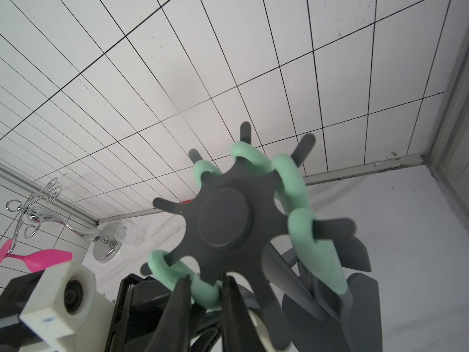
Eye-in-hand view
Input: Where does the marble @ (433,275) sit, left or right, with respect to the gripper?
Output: Right
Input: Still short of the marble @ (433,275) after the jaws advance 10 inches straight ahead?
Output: Nope
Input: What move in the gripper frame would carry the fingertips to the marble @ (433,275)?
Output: 14.5 inches right, 7.4 inches down, 6.2 inches forward
